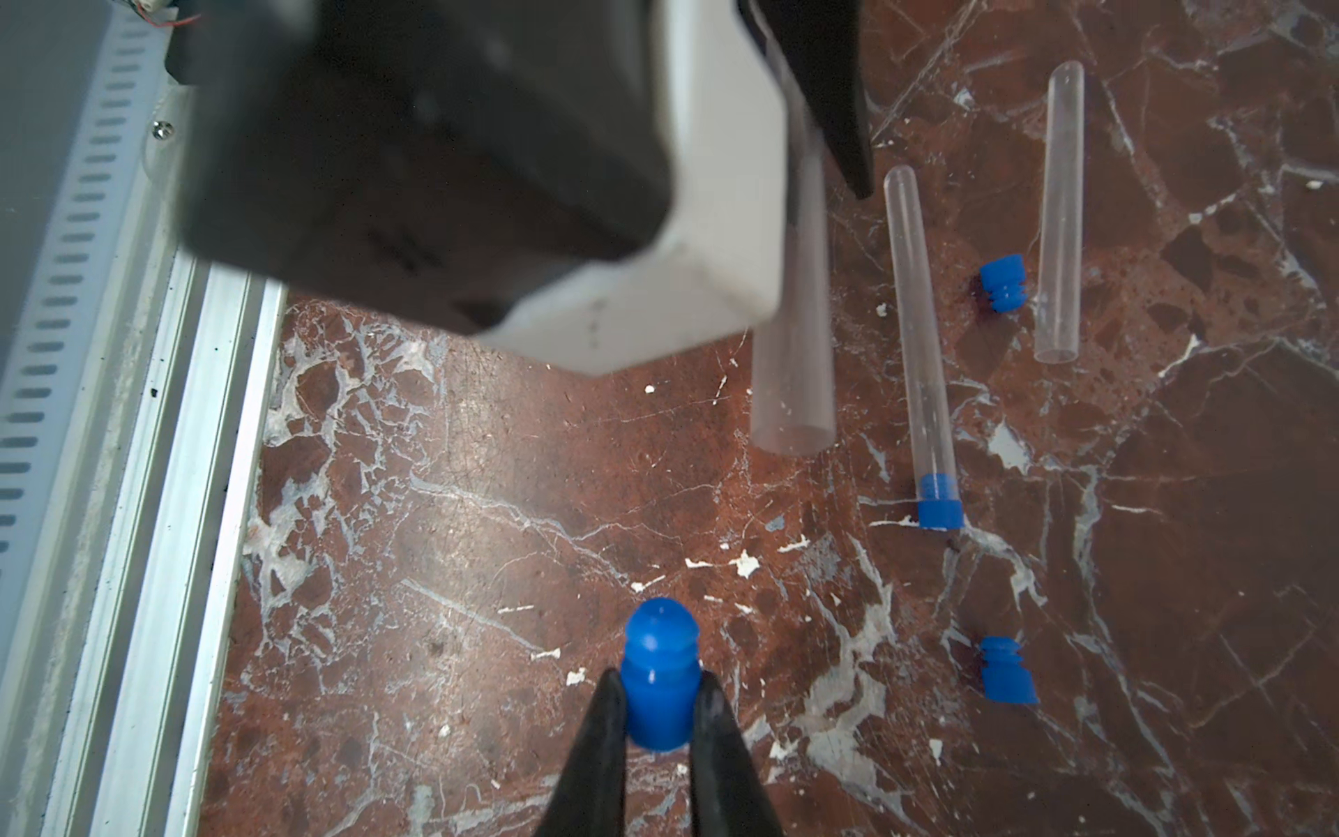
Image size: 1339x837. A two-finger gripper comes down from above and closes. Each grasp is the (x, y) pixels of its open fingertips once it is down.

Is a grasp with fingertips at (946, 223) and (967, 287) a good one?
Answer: No

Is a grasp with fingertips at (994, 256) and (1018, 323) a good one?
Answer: Yes

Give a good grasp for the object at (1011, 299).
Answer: [[990, 242], [997, 344]]

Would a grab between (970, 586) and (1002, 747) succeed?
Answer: Yes

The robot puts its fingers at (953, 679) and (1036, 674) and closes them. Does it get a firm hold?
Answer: Yes

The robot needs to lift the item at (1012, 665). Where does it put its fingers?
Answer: [[947, 662], [1038, 663]]

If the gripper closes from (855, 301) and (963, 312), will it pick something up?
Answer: Yes

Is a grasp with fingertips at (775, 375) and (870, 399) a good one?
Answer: No

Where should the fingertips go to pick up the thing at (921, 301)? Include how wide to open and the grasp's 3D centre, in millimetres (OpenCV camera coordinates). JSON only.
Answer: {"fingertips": [[874, 337], [952, 338]], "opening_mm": 35, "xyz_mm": [119, -36, 215]}

